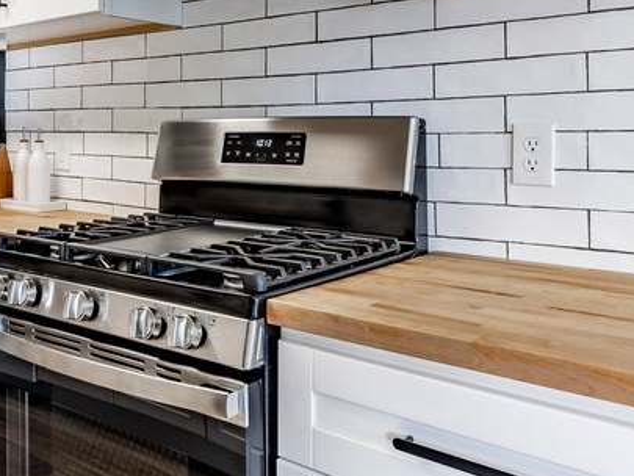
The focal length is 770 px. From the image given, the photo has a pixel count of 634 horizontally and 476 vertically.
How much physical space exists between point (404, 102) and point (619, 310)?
0.72 metres

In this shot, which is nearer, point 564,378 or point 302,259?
point 564,378

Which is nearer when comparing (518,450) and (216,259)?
(518,450)

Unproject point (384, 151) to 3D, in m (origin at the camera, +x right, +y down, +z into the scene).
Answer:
(0.14, -0.20, 1.77)

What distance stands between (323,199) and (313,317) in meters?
0.67

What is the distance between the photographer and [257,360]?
128cm

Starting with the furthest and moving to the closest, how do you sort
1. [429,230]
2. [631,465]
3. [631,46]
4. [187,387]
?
[429,230] → [631,46] → [187,387] → [631,465]

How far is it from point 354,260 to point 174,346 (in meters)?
0.41

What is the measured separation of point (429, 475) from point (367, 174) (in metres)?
0.78

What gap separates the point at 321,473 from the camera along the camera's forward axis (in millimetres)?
1278

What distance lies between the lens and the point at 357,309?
1236 millimetres

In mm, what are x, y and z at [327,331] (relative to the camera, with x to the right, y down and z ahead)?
(8, 136, 1224)

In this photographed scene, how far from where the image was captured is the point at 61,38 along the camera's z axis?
248 centimetres

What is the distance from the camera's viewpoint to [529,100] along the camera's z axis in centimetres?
168

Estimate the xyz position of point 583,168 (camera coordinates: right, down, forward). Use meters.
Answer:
(0.52, -0.15, 1.65)

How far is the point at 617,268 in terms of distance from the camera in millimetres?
1640

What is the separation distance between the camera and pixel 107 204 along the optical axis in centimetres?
248

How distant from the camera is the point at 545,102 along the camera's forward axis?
1.67 meters

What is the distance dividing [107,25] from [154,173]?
500 millimetres

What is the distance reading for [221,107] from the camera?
2.15 meters

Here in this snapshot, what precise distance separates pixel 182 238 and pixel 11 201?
113 centimetres

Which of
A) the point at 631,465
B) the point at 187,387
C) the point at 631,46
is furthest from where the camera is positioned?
the point at 631,46

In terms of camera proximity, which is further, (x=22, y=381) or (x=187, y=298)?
(x=22, y=381)
